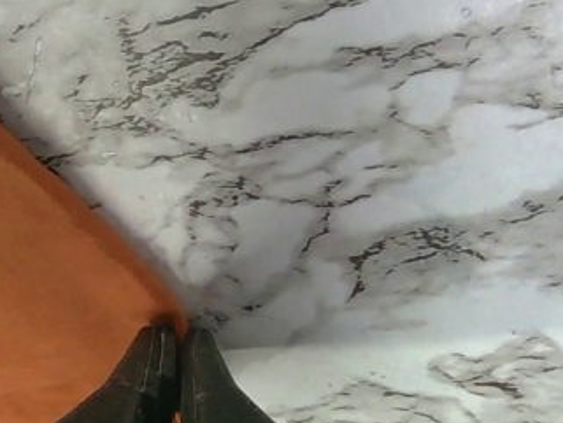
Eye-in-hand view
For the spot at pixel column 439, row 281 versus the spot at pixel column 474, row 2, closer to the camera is the spot at pixel column 474, row 2.
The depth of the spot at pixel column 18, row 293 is 147 mm.
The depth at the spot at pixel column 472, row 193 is 125 mm.
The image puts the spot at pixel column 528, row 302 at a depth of 137 mm.
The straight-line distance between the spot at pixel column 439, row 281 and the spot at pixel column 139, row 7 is 75 mm.
